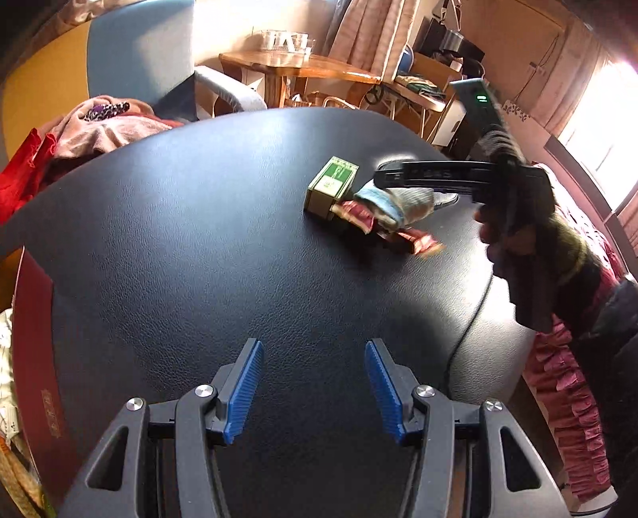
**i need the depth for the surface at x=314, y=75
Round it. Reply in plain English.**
The surface at x=314, y=75 sits 60 cm from the camera.

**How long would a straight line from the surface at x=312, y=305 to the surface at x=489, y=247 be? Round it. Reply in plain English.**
Measured in 3D, the distance from the surface at x=312, y=305 to the surface at x=489, y=247 is 16 cm.

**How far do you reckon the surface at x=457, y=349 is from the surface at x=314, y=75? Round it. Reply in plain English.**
Taking depth into account, the surface at x=457, y=349 and the surface at x=314, y=75 are 85 cm apart.

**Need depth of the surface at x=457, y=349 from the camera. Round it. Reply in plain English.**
The distance from the camera to the surface at x=457, y=349 is 19 cm.

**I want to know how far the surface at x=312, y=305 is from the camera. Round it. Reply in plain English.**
The range from the camera to the surface at x=312, y=305 is 18 cm.

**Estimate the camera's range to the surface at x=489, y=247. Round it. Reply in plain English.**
The surface at x=489, y=247 sits 17 cm from the camera.

